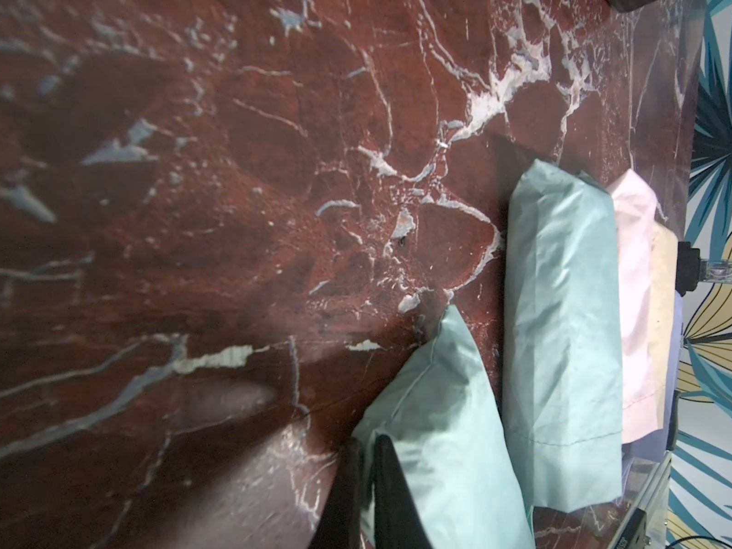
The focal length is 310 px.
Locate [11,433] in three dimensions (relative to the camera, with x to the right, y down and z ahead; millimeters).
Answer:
(-77, 32, 67)

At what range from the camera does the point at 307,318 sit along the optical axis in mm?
107

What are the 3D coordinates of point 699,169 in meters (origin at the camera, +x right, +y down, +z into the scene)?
(0.557, -0.165, 0.509)

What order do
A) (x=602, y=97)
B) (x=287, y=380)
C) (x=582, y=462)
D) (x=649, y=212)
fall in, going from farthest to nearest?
(x=602, y=97)
(x=649, y=212)
(x=582, y=462)
(x=287, y=380)

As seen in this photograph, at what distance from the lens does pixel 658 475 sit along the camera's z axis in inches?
19.81

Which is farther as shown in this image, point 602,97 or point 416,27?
point 602,97

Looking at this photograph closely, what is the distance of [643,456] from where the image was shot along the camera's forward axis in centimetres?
31.2

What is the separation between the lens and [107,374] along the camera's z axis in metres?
0.076

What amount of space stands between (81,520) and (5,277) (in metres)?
0.057

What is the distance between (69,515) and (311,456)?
0.064 meters

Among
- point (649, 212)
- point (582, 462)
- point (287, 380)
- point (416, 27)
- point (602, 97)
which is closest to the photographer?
point (287, 380)

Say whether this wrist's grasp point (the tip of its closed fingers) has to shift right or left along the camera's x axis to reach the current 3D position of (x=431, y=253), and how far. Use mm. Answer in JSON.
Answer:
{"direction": "right", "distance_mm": 30}

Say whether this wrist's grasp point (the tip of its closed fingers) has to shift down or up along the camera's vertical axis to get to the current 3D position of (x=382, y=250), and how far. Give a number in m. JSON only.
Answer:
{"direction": "up", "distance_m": 0.059}

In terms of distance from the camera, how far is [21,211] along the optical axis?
65 mm

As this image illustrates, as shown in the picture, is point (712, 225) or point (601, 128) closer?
point (601, 128)

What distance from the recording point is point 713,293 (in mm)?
505

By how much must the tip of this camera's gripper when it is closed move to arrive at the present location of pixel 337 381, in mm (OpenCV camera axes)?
(-11, -12, 20)

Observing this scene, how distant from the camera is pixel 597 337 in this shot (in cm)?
15.8

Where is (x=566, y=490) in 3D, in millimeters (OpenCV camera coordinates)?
(108, 109, 165)

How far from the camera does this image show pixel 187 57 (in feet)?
0.264

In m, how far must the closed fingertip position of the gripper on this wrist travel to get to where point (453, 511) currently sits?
0.040

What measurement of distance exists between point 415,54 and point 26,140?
126mm

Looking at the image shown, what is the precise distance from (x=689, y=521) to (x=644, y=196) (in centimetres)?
72.6

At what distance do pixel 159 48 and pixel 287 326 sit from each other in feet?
0.256

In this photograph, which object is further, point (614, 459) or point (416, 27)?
point (614, 459)

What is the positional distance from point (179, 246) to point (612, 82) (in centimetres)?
34.7

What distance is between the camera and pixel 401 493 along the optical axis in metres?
0.070
